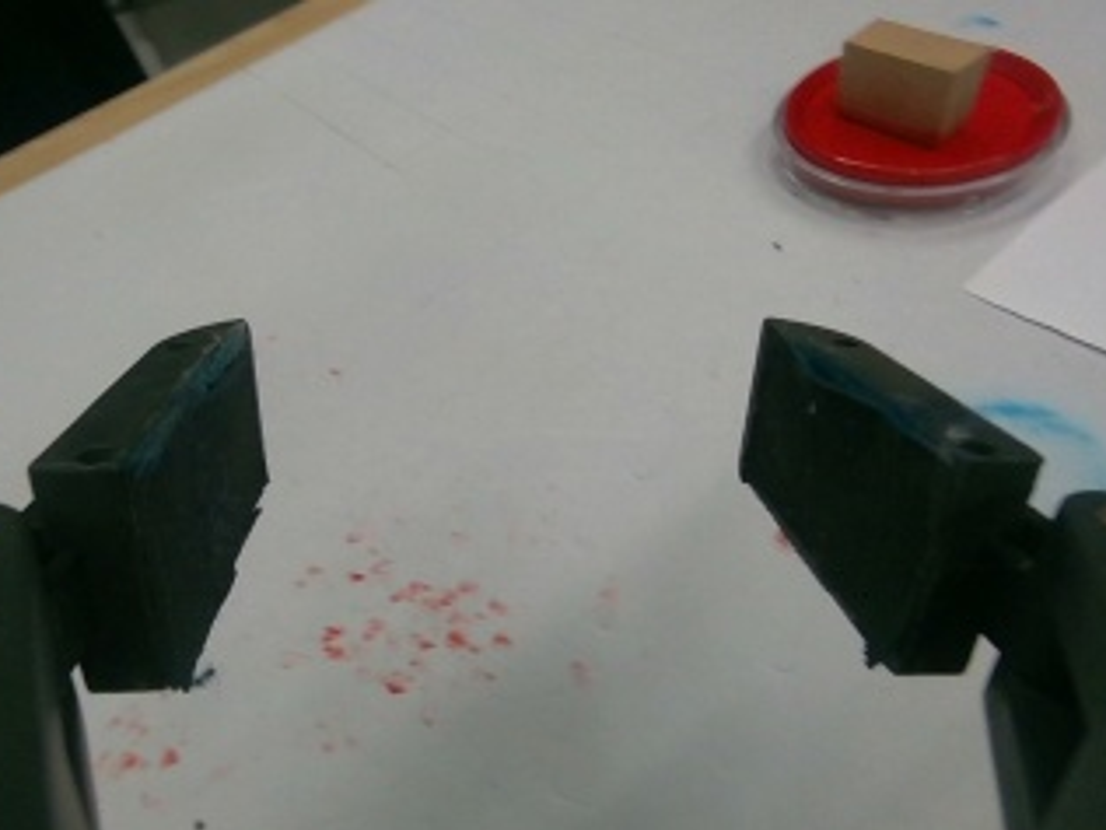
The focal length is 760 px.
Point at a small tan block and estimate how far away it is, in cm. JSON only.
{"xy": [911, 78], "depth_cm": 21.2}
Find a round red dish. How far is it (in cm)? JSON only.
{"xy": [1013, 127], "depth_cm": 21.9}
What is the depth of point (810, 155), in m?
0.231
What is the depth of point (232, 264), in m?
0.282
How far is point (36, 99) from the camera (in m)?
1.481
